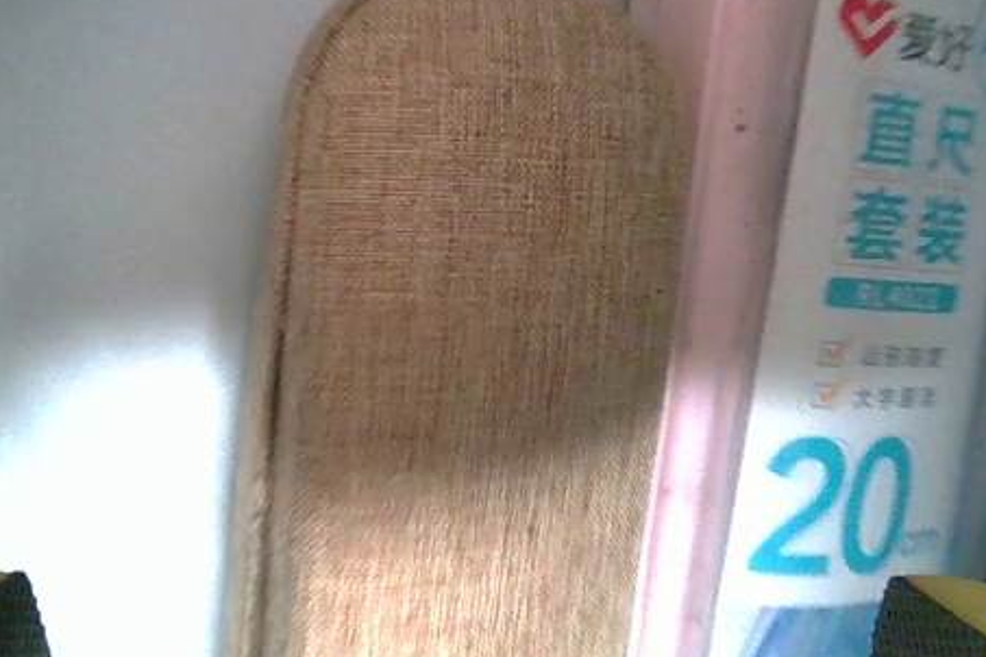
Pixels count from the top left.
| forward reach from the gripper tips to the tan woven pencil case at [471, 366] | 3.6 centimetres. |
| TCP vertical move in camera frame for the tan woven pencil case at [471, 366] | Up. |
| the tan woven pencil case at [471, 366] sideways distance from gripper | 0.2 centimetres to the right. |
